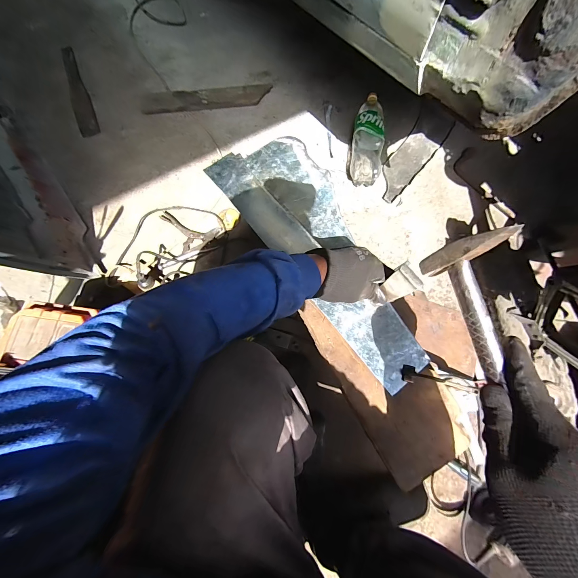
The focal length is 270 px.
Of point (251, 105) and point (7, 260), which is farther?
point (251, 105)

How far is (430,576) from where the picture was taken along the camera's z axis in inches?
15.89

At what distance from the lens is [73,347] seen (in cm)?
21.2

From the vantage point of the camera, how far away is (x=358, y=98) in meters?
0.959

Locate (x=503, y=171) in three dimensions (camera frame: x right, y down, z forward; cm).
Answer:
(72.9, -39.7, 93.3)

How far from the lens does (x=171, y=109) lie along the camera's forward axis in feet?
3.116

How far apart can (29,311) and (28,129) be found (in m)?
0.754

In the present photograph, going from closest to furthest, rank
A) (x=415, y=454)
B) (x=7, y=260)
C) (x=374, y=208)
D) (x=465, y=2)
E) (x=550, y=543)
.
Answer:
1. (x=550, y=543)
2. (x=465, y=2)
3. (x=415, y=454)
4. (x=7, y=260)
5. (x=374, y=208)

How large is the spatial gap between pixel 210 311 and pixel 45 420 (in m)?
0.148

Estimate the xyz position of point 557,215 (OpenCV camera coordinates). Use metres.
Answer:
(0.962, -0.262, 0.983)

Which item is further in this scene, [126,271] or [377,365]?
[126,271]

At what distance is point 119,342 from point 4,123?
3.596 feet

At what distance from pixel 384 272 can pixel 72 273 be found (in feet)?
2.492

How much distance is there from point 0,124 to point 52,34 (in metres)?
0.573

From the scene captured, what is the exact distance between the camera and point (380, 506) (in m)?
0.624

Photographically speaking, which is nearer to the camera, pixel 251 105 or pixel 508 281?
pixel 508 281

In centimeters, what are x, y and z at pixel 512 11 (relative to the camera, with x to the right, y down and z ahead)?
(25.7, -31.9, 31.5)

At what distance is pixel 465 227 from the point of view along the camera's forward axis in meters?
0.888

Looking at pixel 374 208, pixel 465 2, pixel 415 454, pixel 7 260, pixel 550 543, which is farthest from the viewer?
pixel 374 208

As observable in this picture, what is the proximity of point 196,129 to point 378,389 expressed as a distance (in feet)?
3.197

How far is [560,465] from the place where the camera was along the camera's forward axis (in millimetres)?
194

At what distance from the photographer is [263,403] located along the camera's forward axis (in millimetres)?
272

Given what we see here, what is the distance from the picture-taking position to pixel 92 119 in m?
0.955
